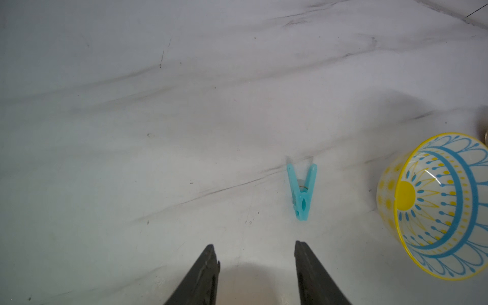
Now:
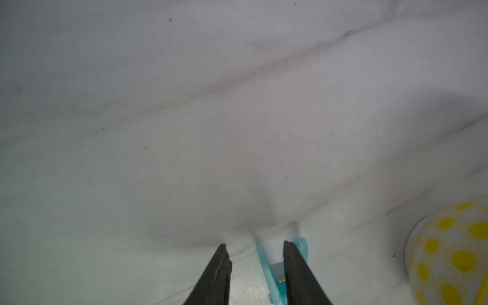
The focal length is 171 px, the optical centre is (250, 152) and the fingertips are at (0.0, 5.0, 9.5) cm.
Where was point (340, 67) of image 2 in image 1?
[342, 72]
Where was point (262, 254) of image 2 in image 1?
[290, 170]
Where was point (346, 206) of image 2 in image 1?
[341, 152]
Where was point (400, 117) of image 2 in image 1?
[376, 105]
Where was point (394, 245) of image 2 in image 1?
[370, 184]
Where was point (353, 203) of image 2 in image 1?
[345, 152]
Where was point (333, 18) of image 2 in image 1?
[339, 46]
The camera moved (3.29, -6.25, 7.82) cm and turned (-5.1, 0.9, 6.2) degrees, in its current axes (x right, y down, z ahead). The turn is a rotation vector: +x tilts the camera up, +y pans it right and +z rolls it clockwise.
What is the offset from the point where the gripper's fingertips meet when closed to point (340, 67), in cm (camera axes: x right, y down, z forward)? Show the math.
Match in image 1: (342, 72)
Lens distortion: small, but non-square pixels can throw off triangulation
Depth ≈ 11.4 cm
Right of the camera ≈ 6.0 cm
Down from the camera ≈ -5.3 cm
From the fingertips = (right, down, depth) - fingertips = (6.0, -5.3, 11.4) - (0.0, 5.0, 9.5) = (6.0, -10.3, 1.9) cm
Is that point where the fingertips would close? no
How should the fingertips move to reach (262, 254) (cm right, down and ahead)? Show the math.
Match in image 1: (290, 170)
Lens distortion: small
Without the rotation = (290, 170) rotated by (5.1, -0.9, -6.2) degrees = (288, 150)
Shift in y = 150 - 254 = -104 px
Pixels from centre = 150 - 152 = -2 px
Depth = (focal length * move down - pixels from centre * move ahead) / shift = (171 * (-6.25) - (-2) * 7.82) / (-104) = (-1068.75 - (-15.64)) / (-104) = -1053.11 / (-104) = 10.1 cm
Right of the camera ≈ 0.7 cm
Down from the camera ≈ 5.6 cm
From the fingertips = (right, down, depth) - fingertips = (0.7, 5.6, 10.1) - (0.0, 5.0, 9.5) = (0.7, 0.6, 0.6) cm
Is that point where the fingertips would close? yes
